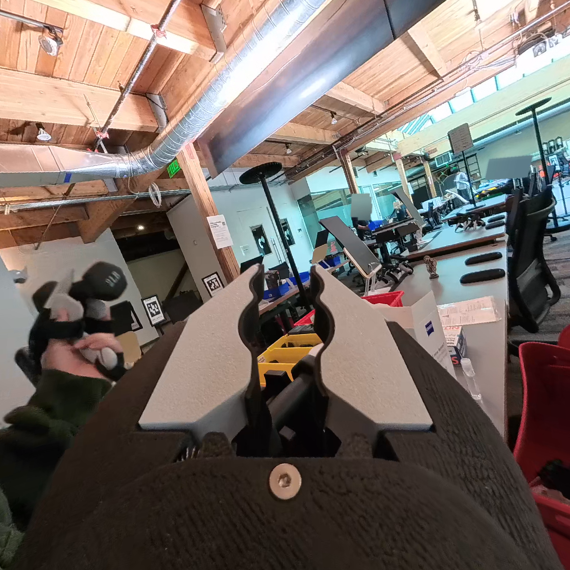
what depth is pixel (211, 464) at About 5.2 cm
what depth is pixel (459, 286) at About 137.4 cm
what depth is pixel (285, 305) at About 289.8 cm
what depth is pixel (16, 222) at About 508.1 cm
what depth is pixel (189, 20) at About 239.8 cm
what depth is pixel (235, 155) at About 335.1 cm
